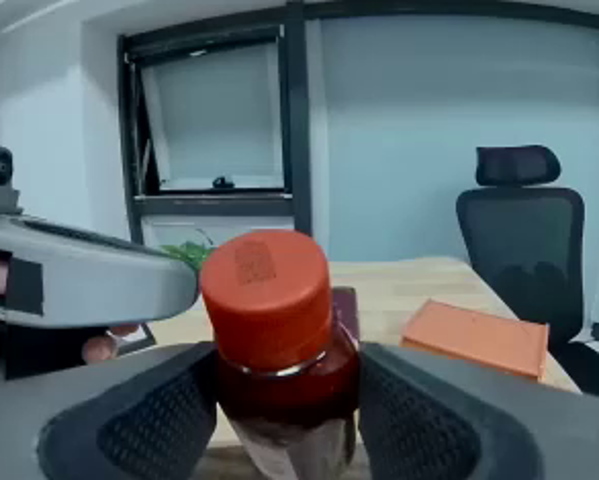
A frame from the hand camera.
Query: What depth does the camera see the surface at column 254, row 39 at?
Result: 118.5 centimeters.
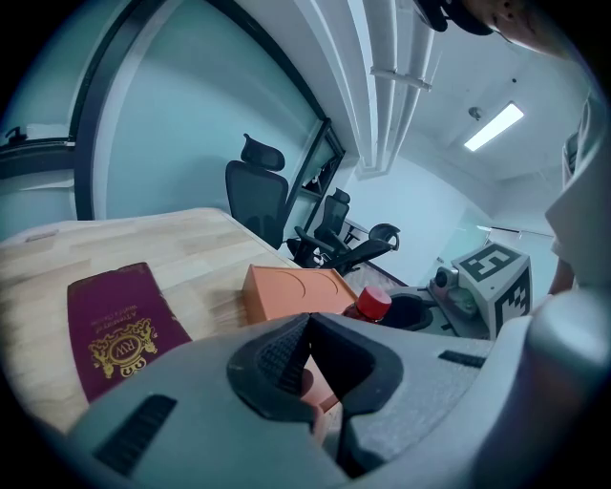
Query: What depth does the camera see the box @ column 285, row 292 at?
Result: 26.7 centimeters.
